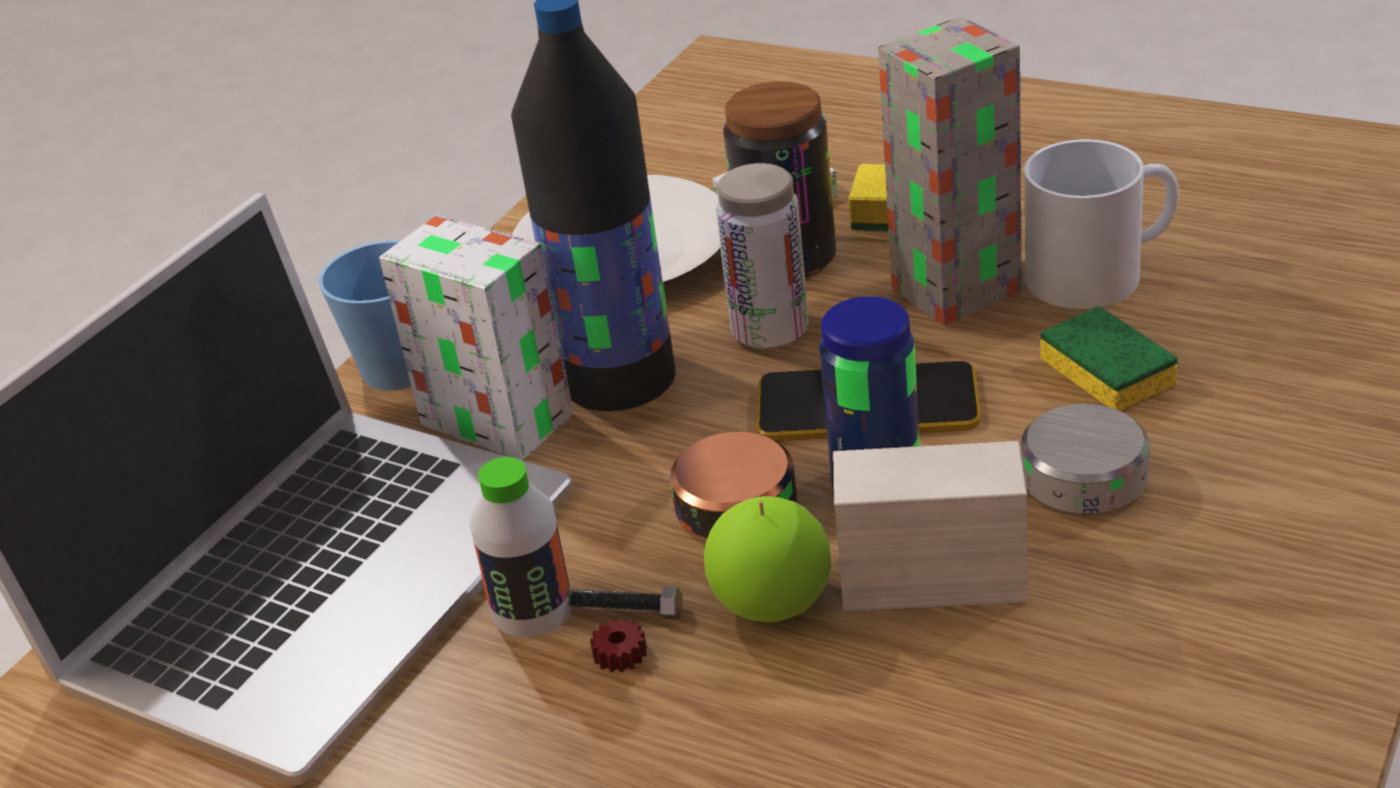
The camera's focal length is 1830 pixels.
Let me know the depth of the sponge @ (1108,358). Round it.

Approx. 4ft.

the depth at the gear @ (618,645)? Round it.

Approx. 4ft.

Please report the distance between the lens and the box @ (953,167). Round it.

Approx. 4ft.

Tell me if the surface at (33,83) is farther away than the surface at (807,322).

Yes.

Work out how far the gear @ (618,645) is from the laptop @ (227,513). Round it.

Approx. 1ft.

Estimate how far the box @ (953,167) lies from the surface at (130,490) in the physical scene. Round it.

Approx. 2ft.

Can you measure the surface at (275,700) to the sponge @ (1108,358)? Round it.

Approx. 2ft.

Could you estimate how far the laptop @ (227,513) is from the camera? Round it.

Approx. 4ft.

